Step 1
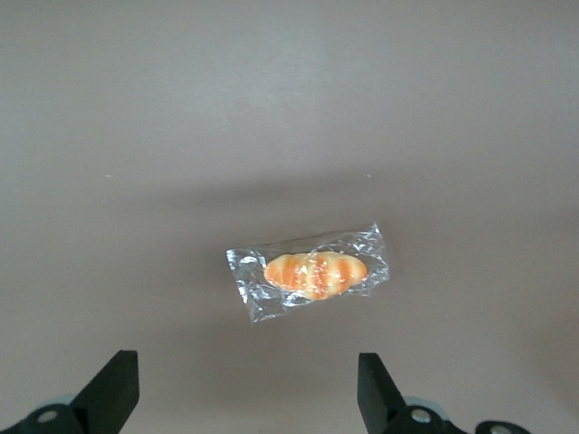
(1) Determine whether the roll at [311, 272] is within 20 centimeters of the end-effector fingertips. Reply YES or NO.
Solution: NO
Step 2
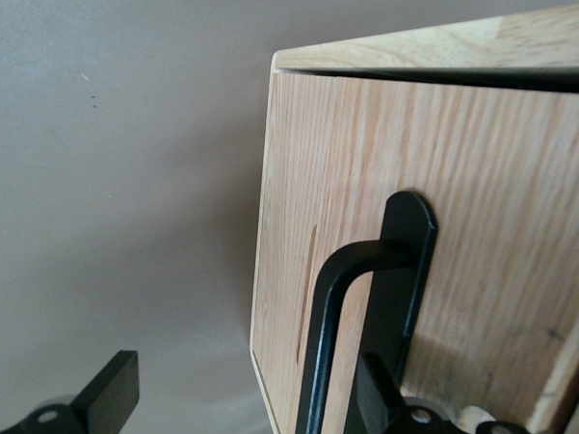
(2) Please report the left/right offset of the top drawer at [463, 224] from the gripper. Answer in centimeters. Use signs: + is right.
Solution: 7.2
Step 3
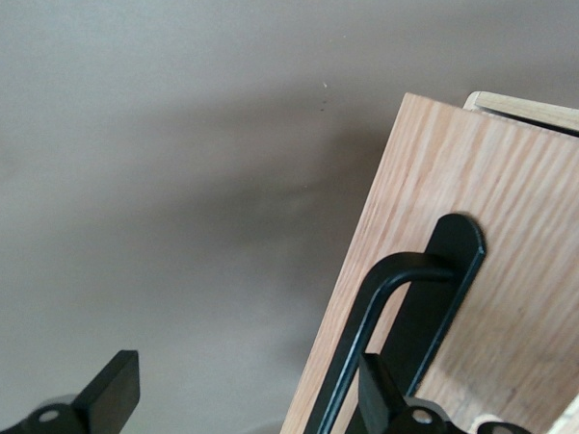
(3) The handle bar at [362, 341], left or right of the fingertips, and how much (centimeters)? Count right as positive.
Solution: 4.9
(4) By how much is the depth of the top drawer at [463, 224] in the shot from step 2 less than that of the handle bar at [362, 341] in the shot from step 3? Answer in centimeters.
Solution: 3.8
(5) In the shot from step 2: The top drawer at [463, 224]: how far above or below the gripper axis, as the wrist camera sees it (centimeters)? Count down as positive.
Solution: -5.8
